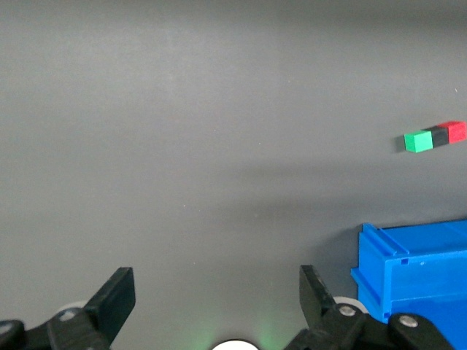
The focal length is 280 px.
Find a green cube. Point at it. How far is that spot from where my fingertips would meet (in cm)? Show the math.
Where the fingertips would meet: at (218, 285), depth ≈ 16.4 cm
Green cube: at (419, 141), depth ≈ 57.7 cm
Forward = object depth − fingertip depth = 57.7 − 16.4 = 41.3 cm
Right of the fingertips ≈ 38.8 cm
Down from the fingertips ≈ -13.7 cm
Straight-line distance = √(forward² + right² + down²) = √(41.3² + 38.8² + (-13.7)²) = 58.3 cm
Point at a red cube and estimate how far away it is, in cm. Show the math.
Position in the image: (456, 127)
Edges: (450, 121), (456, 141)
Apparent size = √((456 − 450)² + (141 − 121)²) = 21 px
True size ≈ 4.4 cm
Depth = focal length × true size ÷ apparent size = 280 × 4.4 ÷ 21 = 58.7 cm
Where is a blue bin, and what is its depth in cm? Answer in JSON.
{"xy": [411, 270], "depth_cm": 68.1}
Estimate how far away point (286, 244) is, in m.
0.654
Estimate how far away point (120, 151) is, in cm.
59.0
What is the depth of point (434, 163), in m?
0.616
